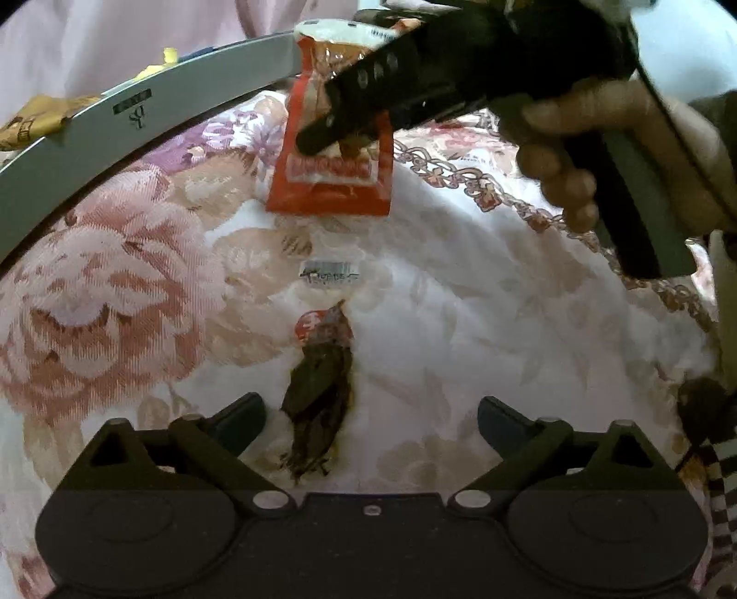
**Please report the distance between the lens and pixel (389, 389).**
6.2 inches.

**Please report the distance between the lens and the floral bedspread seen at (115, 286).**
5.4 inches.

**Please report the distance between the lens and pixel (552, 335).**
7.2 inches.

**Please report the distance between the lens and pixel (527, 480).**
2.5 inches.

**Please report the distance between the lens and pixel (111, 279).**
5.3 inches.

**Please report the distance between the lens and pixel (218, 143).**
6.6 inches.

